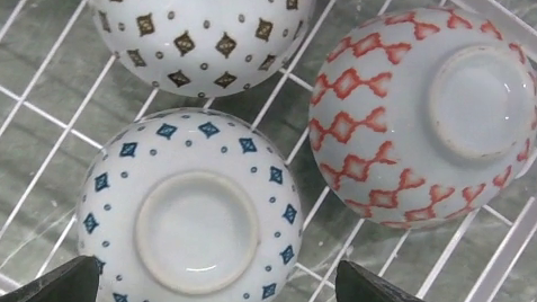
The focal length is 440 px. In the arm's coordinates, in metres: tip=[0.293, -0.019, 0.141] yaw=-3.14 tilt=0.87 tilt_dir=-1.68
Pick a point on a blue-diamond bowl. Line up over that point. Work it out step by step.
Blue-diamond bowl: pixel (196, 225)
Spot straight below the gripper: (214, 262)
Gap right in the picture: about -0.007 m
Gap up in the picture: about 0.014 m
Picture right, in the arm's axes = (cos(yaw), sin(yaw)) = (cos(-3.14), sin(-3.14)) = (-1.000, -0.002)
Picture up, in the arm's axes = (-sin(yaw), cos(yaw)) = (0.002, -1.000)
Move = gap right * picture right + gap up * picture up = -0.007 * (-1.000, -0.002) + 0.014 * (0.002, -1.000) = (0.007, -0.014) m
Goal = tip + move = (0.293, -0.019) + (0.007, -0.014) = (0.300, -0.033) m
Distance to move = sqrt(0.007^2 + (-0.014)^2) = 0.016 m
Lined up to begin with (within 0.02 m)? 0.016 < 0.02, so yes
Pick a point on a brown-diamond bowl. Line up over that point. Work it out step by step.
Brown-diamond bowl: pixel (199, 10)
Spot straight below the gripper: (214, 262)
Gap right in the picture: about -0.006 m
Gap up in the picture: about 0.102 m
Picture right, in the arm's axes = (cos(yaw), sin(yaw)) = (cos(-3.14), sin(-3.14)) = (-1.000, -0.002)
Picture up, in the arm's axes = (-sin(yaw), cos(yaw)) = (0.002, -1.000)
Move = gap right * picture right + gap up * picture up = -0.006 * (-1.000, -0.002) + 0.102 * (0.002, -1.000) = (0.006, -0.102) m
Goal = tip + move = (0.293, -0.019) + (0.006, -0.102) = (0.299, -0.121) m
Distance to move = sqrt(0.006^2 + (-0.102)^2) = 0.102 m
Lined up to begin with (within 0.02 m)? 0.102 >= 0.02, so no
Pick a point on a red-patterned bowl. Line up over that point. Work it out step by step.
Red-patterned bowl: pixel (423, 112)
Spot straight below the gripper: (214, 262)
Gap right in the picture: about 0.090 m
Gap up in the picture: about 0.063 m
Picture right, in the arm's axes = (cos(yaw), sin(yaw)) = (cos(-3.14), sin(-3.14)) = (-1.000, -0.002)
Picture up, in the arm's axes = (-sin(yaw), cos(yaw)) = (0.002, -1.000)
Move = gap right * picture right + gap up * picture up = 0.090 * (-1.000, -0.002) + 0.063 * (0.002, -1.000) = (-0.090, -0.063) m
Goal = tip + move = (0.293, -0.019) + (-0.090, -0.063) = (0.203, -0.082) m
Distance to move = sqrt((-0.090)^2 + (-0.063)^2) = 0.110 m
Lined up to begin with (within 0.02 m)? 0.110 >= 0.02, so no
